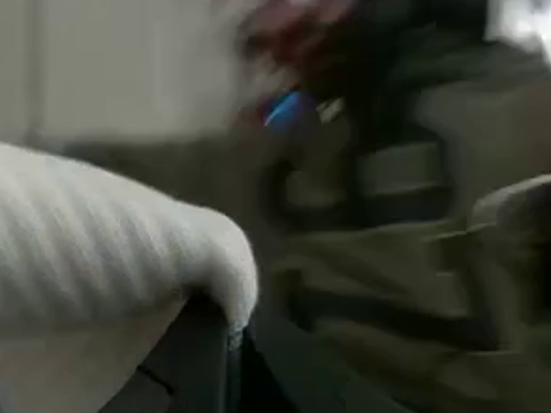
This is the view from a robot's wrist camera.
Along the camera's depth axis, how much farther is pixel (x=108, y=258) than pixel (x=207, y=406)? Roughly 3.4 centimetres.
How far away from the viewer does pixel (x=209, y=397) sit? Roughly 6.8 centimetres.
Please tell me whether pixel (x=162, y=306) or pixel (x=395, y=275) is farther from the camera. Pixel (x=395, y=275).
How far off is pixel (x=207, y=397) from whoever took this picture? Roughly 6.8 centimetres.
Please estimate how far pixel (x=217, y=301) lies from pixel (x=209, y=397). Roughly 3.4 centimetres.
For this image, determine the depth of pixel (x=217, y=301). Roughly 10.1 centimetres.
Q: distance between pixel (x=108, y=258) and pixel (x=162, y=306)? Roughly 1.4 centimetres.
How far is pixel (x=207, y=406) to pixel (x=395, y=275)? Roughly 48.8 centimetres.
